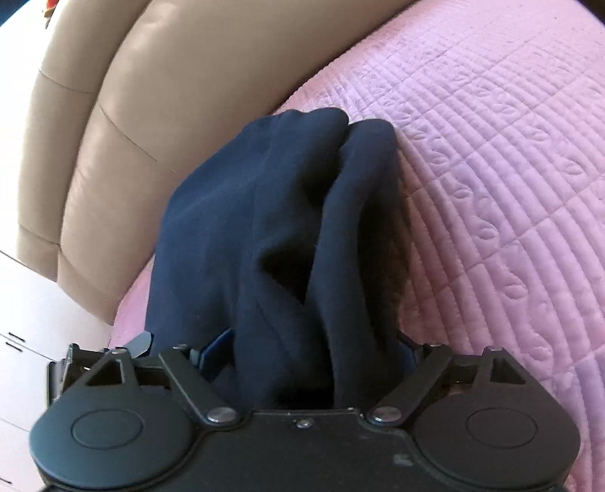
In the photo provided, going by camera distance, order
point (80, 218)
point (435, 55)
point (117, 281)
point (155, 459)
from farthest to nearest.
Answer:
point (117, 281)
point (80, 218)
point (435, 55)
point (155, 459)

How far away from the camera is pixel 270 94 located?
1.311 ft

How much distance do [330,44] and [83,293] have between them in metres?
1.154

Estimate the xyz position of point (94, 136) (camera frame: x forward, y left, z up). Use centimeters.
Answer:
(44.4, 47.6, 28.7)

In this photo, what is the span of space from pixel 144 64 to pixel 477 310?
57.8 cm

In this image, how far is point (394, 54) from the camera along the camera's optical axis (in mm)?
253

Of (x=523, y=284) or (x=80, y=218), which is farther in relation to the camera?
(x=80, y=218)

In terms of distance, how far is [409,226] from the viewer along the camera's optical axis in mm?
168

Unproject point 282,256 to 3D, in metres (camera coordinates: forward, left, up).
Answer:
(0.121, 0.011, 0.004)

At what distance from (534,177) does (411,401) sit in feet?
0.462

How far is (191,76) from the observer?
1.193ft

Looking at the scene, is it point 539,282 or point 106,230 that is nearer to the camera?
point 539,282

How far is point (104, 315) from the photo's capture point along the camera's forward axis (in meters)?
0.936

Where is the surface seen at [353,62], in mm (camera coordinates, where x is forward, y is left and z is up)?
(312, -64, 281)

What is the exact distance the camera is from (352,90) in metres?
0.283

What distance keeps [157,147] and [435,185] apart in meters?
0.509

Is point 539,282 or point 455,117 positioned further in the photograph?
point 455,117

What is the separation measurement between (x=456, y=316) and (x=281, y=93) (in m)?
0.429

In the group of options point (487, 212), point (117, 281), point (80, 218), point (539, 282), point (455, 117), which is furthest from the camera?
point (117, 281)

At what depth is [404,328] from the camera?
0.146m

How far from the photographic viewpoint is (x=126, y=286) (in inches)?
32.55

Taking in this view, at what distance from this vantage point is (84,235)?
65.6 cm

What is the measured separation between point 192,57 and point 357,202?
1.441 ft
